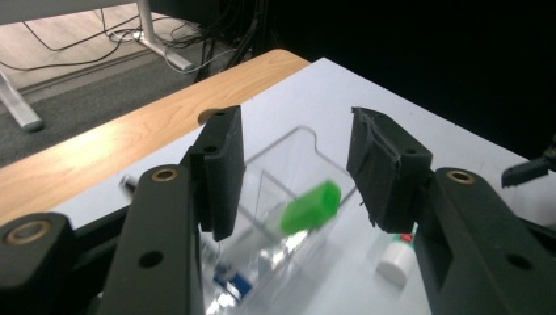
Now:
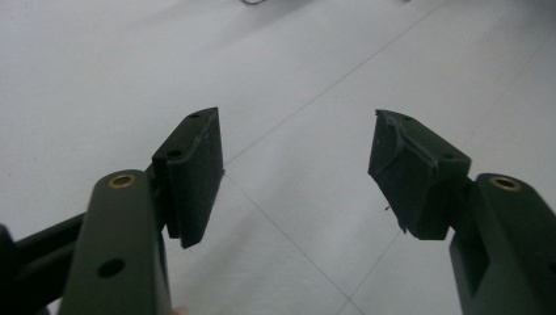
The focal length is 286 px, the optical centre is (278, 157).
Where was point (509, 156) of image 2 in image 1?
out of view
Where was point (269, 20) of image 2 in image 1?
out of view
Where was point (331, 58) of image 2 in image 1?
out of view
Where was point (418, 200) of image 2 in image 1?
on the gripper
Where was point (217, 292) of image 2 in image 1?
out of view
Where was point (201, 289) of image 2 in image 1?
out of view
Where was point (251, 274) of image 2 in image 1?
out of view
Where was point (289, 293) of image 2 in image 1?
out of view
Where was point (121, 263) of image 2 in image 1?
on the gripper
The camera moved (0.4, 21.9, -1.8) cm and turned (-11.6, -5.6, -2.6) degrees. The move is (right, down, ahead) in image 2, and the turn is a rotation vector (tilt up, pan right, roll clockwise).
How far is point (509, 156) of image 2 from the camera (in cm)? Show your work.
Same point in image 1: out of view, so can't triangulate
Depth by eye ≈ 18.4 cm
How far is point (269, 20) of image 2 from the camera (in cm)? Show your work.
Same point in image 1: out of view, so can't triangulate
Depth by eye ≈ 23.5 cm
